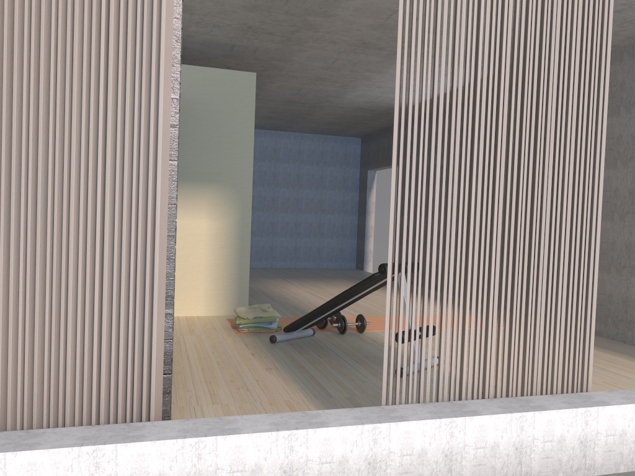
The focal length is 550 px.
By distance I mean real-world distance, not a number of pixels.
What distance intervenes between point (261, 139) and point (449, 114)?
4.18m

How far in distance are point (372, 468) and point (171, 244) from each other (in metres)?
1.31

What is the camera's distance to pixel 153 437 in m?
1.91

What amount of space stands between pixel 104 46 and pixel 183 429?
1.41 m

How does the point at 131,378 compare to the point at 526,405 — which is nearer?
the point at 131,378

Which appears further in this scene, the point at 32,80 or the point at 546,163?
the point at 546,163

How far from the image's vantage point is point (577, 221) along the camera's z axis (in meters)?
2.61

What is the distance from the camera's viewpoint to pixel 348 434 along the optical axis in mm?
2088

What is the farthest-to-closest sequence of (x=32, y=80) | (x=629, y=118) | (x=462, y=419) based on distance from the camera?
(x=629, y=118) > (x=462, y=419) > (x=32, y=80)

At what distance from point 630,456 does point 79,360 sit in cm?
240

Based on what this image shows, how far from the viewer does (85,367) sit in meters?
2.00

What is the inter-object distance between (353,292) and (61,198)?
2485 millimetres

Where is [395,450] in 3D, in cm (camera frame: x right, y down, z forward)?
(30, 83, 215)

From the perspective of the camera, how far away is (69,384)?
1986mm

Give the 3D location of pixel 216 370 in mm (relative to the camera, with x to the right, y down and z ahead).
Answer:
(-679, 887, 3682)

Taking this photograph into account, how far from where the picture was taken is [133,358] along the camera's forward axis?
6.78 feet

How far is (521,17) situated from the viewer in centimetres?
249

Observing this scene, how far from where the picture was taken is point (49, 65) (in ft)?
6.39

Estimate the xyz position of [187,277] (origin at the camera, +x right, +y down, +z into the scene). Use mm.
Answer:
(-1313, 398, 5556)

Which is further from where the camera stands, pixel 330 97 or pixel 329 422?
pixel 330 97

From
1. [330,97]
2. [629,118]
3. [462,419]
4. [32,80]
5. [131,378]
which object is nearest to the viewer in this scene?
[32,80]

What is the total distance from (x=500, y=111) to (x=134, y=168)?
62.2 inches

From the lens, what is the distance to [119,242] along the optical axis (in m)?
2.03
